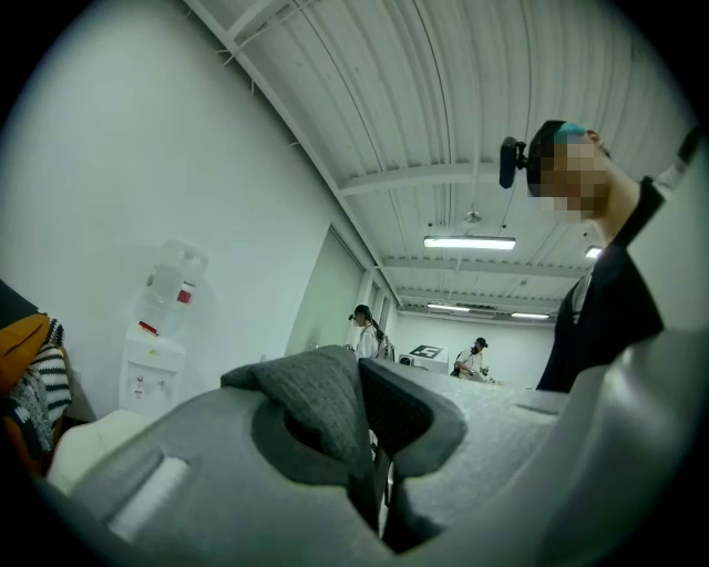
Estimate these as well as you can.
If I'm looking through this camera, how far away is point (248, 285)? 1.18 metres
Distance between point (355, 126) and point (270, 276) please 1.61 metres
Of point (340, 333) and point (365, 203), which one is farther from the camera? Point (340, 333)
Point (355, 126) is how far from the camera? 1.27 metres
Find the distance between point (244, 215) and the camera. 1.09 metres
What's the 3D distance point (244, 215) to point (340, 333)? 2.26 metres
